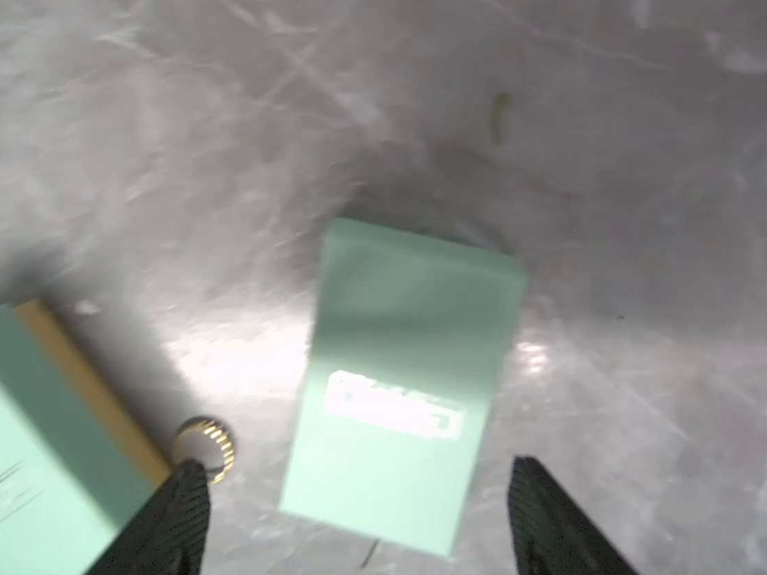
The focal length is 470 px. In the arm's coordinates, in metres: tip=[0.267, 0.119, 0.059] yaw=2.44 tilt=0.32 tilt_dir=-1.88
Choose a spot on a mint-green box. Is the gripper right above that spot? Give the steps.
Mint-green box: at (404, 388)
Going straight down, the gripper lands at: (360, 402)
Gap right in the picture ~ 0.011 m
Gap up in the picture ~ 0.004 m
Picture right, in the arm's axes = (cos(yaw), sin(yaw)) = (cos(2.44), sin(2.44)) = (-0.764, 0.645)
Picture up, in the arm's axes = (-sin(yaw), cos(yaw)) = (-0.645, -0.764)
Move = gap right * picture right + gap up * picture up = 0.011 * (-0.764, 0.645) + 0.004 * (-0.645, -0.764) = (-0.011, 0.004) m
Goal = tip + move = (0.267, 0.119) + (-0.011, 0.004) = (0.256, 0.123) m
Length of the move = sqrt((-0.011)**2 + 0.004**2) = 0.012 m
Lined up (within 0.02 m)? 0.012 < 0.02, so yes
